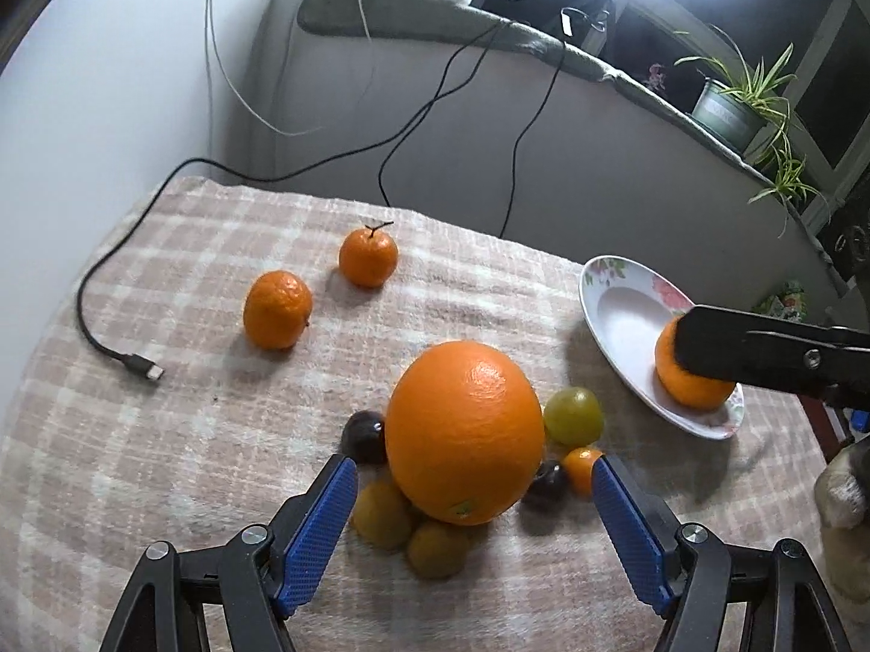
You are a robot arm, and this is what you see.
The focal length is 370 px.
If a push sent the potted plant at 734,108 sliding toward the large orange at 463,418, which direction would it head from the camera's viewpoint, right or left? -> Left.
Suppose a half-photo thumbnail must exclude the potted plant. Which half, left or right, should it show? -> Left.
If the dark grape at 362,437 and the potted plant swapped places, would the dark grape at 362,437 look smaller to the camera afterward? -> Yes.
